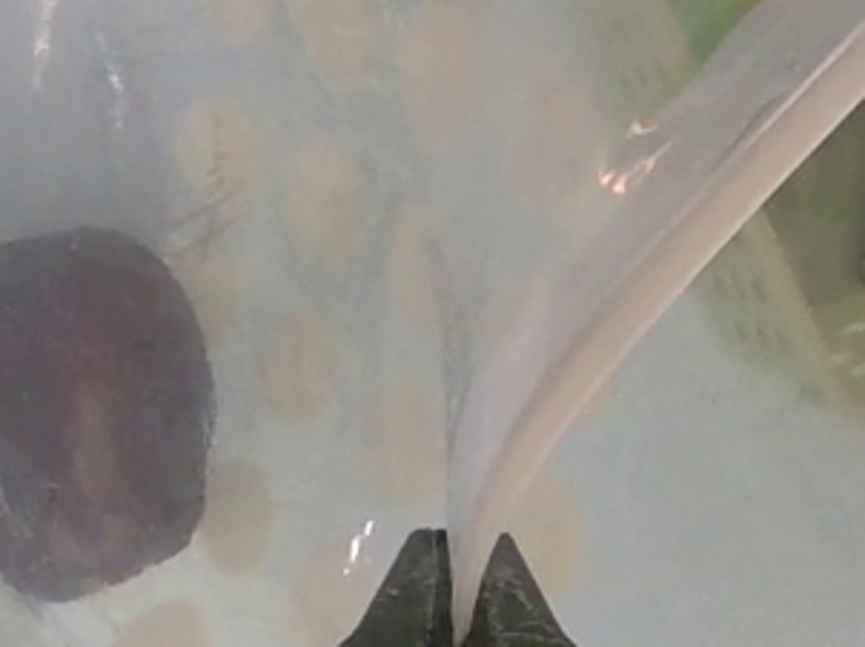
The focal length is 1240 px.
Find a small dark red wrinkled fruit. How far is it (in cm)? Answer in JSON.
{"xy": [52, 387], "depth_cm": 32.5}
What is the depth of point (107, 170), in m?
0.325
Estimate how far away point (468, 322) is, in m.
0.344
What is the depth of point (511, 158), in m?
0.340
